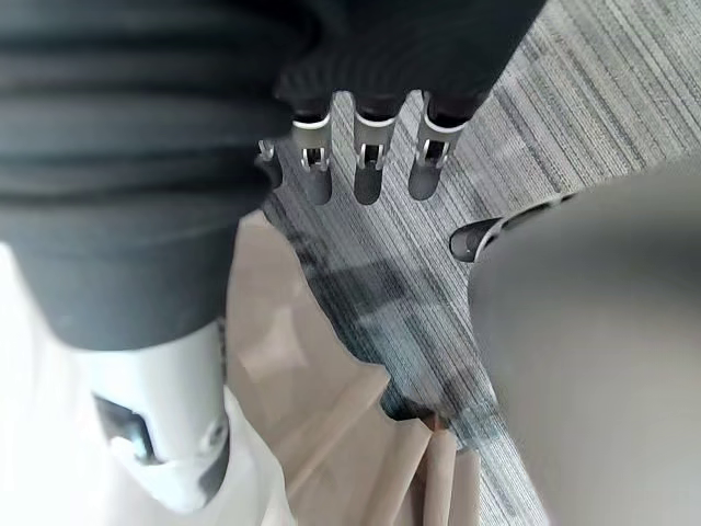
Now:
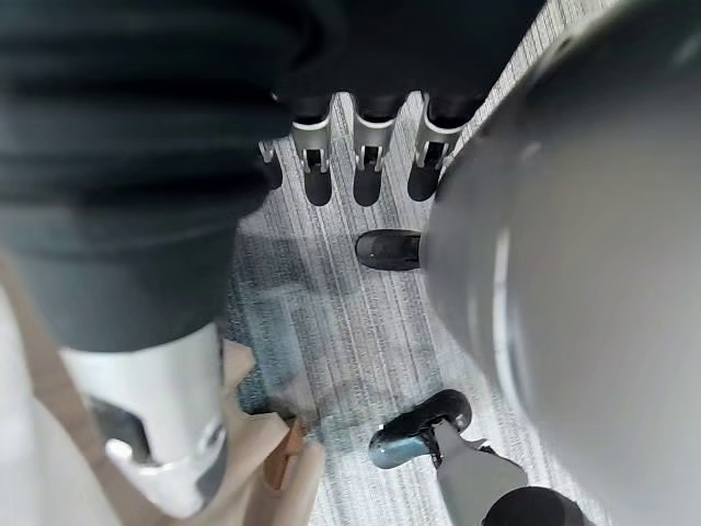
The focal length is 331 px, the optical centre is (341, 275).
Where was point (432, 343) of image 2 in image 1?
hidden
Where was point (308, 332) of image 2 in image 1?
[425, 335]
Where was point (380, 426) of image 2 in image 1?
hidden
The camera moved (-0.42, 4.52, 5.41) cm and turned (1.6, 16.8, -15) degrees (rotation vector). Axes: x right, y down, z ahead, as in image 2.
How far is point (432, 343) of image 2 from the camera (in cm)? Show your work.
Same point in image 1: hidden, so can't triangulate
Depth by eye ≈ 60.8 cm
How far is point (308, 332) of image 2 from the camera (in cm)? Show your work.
Same point in image 1: (425, 335)
Lens distortion: small
Without the rotation = (425, 335) rotated by (-1.6, -16.8, 15) degrees = (308, 350)
Shift in y = 350 − 332 = 18 px
Pixels from centre = 350 − 275 = 75 px
Depth = (focal length × move down − pixels from centre × move ahead) ÷ shift = (331 × 4.52 − 75 × 5.41) ÷ 18 = (1496.12 − 405.75) ÷ 18 = 1090.37 ÷ 18 = 60.6 cm
